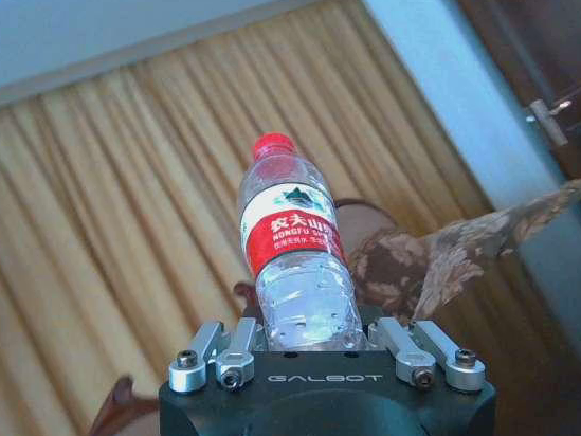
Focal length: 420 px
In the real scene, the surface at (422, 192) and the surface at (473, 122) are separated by 0.66m, point to point.
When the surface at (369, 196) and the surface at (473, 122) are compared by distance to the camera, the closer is the surface at (473, 122).
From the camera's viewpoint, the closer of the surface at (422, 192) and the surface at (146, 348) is the surface at (146, 348).
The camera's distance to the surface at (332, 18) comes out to 2.93m.
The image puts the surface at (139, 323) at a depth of 2.07m.
